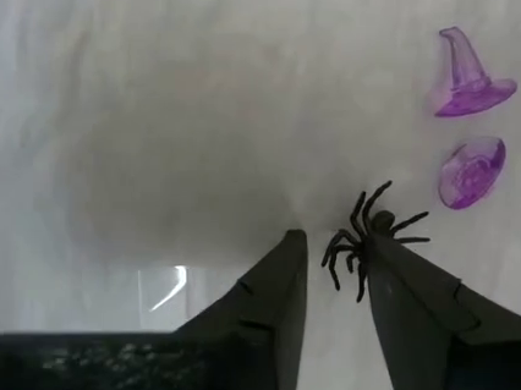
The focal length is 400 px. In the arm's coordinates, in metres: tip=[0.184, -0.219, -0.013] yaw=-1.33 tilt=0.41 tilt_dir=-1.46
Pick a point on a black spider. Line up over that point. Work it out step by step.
Black spider: at (371, 237)
Spot straight below the gripper: (337, 249)
Offset right in the image: about 0.005 m
Offset up in the image: about 0.007 m
Image right, in the arm's axes = (cos(yaw), sin(yaw)) = (cos(-1.33), sin(-1.33)) = (0.238, -0.971)
Image up, in the arm's axes = (-sin(yaw), cos(yaw)) = (0.971, 0.238)
Move = offset right * image right + offset up * image up = 0.005 * (0.238, -0.971) + 0.007 * (0.971, 0.238) = (0.008, -0.003) m
New position = tip + move = (0.184, -0.219) + (0.008, -0.003) = (0.192, -0.222) m
Length of the move = sqrt(0.008^2 + (-0.003)^2) = 0.009 m
Lined up before the move (within 0.02 m)? 0.009 < 0.02, so yes
